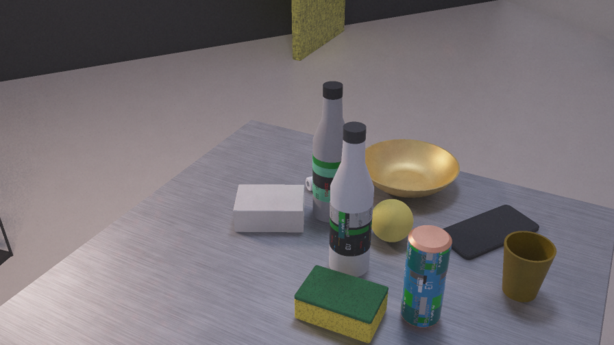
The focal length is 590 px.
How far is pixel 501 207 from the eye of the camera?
0.994m

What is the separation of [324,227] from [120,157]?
1650 millimetres

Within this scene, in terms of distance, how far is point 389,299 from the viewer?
2.697 feet

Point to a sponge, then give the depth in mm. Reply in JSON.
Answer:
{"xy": [341, 303], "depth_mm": 759}

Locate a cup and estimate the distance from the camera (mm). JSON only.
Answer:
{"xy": [525, 272], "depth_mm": 780}

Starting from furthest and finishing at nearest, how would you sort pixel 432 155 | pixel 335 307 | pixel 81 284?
pixel 432 155 → pixel 81 284 → pixel 335 307

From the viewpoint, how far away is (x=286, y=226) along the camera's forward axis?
94.5cm

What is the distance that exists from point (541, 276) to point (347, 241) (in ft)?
0.852

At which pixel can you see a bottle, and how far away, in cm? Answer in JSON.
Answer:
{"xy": [327, 148], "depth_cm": 90.2}

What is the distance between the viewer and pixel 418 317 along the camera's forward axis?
764 millimetres

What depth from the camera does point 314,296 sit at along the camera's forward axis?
769 mm

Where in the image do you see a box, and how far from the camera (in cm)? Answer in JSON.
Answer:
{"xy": [269, 208], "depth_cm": 93.5}

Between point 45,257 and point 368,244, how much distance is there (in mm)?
1386

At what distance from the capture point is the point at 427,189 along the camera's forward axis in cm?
97.6

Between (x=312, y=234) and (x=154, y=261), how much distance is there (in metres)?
0.248

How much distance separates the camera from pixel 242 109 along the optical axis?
2.779m

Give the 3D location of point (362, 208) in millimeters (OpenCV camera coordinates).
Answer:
(75, 48, 798)

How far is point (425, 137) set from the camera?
99.82 inches

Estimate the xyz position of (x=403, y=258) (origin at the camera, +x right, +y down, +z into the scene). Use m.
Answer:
(0.146, 0.130, 0.896)

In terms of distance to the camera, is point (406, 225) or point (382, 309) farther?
point (406, 225)
